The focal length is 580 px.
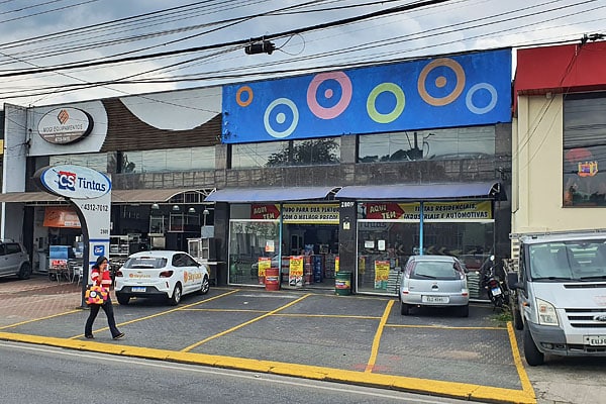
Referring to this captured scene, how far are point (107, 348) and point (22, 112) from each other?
1848cm

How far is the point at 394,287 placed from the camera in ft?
59.6

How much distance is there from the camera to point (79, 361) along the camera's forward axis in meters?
9.62

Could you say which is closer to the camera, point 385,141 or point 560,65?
point 560,65

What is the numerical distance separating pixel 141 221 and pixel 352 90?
1086 centimetres

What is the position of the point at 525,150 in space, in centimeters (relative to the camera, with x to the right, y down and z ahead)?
(566, -130, 1473)

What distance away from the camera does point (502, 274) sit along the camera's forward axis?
16391mm

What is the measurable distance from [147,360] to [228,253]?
10972mm

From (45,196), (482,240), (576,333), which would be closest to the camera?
(576,333)

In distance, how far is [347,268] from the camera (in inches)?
739

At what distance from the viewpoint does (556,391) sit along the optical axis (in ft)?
25.3

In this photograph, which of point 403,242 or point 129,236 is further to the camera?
point 129,236

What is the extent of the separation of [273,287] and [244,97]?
692 centimetres

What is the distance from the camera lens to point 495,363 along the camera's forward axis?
9508mm

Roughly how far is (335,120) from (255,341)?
987 centimetres

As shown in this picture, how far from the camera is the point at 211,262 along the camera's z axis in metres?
20.5

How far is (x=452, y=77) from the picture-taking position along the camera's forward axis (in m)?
17.8

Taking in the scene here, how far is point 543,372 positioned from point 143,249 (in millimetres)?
17982

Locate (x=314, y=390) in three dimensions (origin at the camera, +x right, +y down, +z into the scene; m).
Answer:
(0.16, 2.57, 7.91)

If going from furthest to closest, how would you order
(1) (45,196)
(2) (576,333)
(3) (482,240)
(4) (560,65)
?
1. (1) (45,196)
2. (3) (482,240)
3. (4) (560,65)
4. (2) (576,333)

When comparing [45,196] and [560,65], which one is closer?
[560,65]

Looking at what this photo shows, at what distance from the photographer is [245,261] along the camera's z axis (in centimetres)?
2073

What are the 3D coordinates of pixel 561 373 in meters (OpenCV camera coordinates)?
(3.82, 2.54, 8.59)
